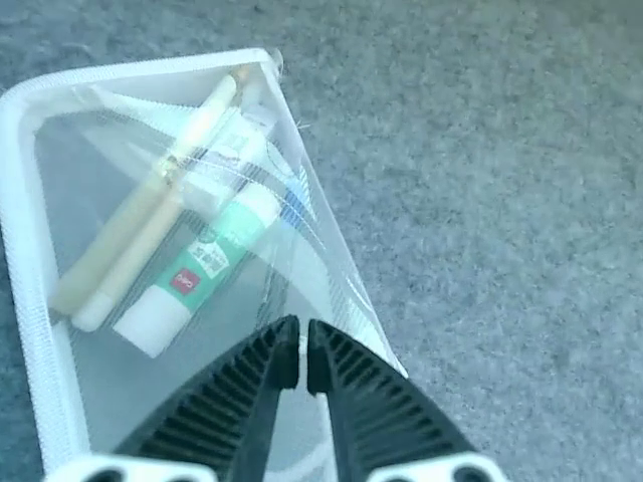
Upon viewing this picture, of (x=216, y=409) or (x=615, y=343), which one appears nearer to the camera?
(x=216, y=409)

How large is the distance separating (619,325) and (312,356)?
19.9 centimetres

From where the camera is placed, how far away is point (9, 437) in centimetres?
16.1

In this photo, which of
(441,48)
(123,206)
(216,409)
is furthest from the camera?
(441,48)

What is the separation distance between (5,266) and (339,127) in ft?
0.542

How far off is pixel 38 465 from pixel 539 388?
8.27 inches

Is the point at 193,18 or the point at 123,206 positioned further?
the point at 193,18

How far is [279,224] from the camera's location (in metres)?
0.211

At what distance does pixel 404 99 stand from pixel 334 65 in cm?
4.5

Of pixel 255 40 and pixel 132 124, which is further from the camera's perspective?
pixel 255 40

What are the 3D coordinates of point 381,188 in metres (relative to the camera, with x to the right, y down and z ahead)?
(0.025, -0.028, 0.237)

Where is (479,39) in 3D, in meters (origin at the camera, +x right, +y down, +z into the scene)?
(0.096, -0.132, 0.298)

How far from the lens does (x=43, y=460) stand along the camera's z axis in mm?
160

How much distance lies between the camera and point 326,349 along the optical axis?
0.375 ft

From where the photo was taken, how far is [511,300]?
23.0 centimetres

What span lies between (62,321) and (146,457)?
121mm

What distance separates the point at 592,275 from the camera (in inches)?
9.82

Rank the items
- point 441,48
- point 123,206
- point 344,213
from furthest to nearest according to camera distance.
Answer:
point 441,48, point 344,213, point 123,206

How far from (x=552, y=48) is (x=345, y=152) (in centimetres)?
18.3

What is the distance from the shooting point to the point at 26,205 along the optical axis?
0.612ft

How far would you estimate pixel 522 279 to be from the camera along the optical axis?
237mm

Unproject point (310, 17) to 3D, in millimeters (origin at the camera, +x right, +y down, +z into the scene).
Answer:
(-13, -132, 267)

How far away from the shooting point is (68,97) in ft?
0.684
